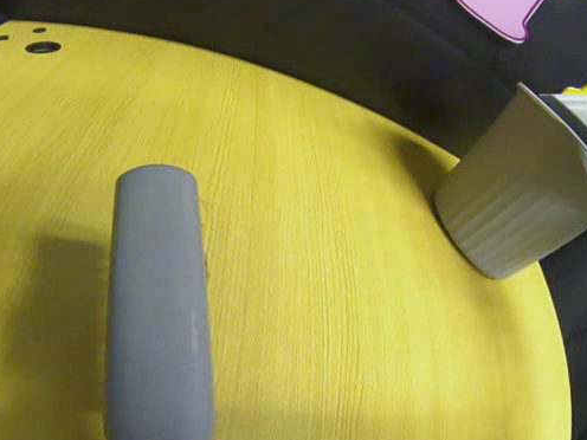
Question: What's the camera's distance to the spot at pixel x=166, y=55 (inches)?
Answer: Depth: 17.2 in.

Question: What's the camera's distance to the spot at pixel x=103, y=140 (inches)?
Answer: Depth: 11.0 in.

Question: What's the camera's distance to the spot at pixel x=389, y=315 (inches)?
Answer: Depth: 11.3 in.

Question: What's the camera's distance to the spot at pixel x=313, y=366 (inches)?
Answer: Depth: 8.8 in.

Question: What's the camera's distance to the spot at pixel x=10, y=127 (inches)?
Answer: Depth: 9.7 in.

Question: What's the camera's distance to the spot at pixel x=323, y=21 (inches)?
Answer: Depth: 18.1 in.

